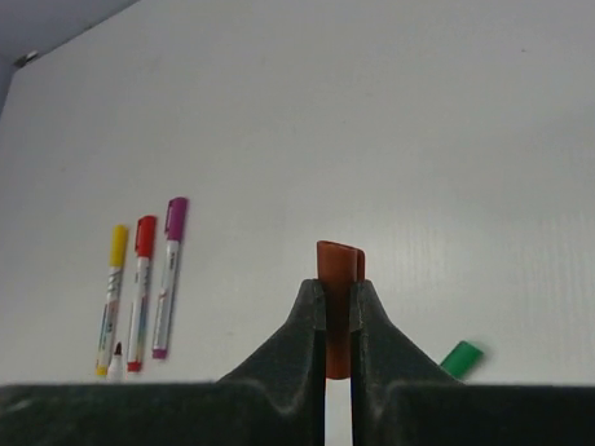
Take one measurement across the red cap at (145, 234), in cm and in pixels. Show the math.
Physical size ~ 3.9 cm
Endpoints: (143, 257), (147, 216)
Size in the image = sqrt((147 - 143)**2 + (257 - 216)**2) = 41 px
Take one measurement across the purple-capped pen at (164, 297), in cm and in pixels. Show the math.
Physical size ~ 13.9 cm
Endpoints: (156, 358), (178, 198)
Size in the image = sqrt((178 - 156)**2 + (358 - 198)**2) = 162 px
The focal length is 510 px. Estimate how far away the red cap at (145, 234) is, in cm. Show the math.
Distance = focal length * physical size / size in the image = 510 * 3.9 / 41 = 48.5 cm
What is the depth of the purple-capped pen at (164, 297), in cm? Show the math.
Distance = focal length * physical size / size in the image = 510 * 13.9 / 162 = 43.8 cm
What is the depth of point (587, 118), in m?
0.28
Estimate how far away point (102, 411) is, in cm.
3.4
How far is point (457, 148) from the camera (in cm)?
32.2
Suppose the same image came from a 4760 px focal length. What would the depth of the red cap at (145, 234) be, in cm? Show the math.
Distance = focal length * physical size / size in the image = 4760 * 3.9 / 41 = 452.8 cm
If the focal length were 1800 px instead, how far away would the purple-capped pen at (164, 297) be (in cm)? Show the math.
Distance = focal length * physical size / size in the image = 1800 * 13.9 / 162 = 154.4 cm
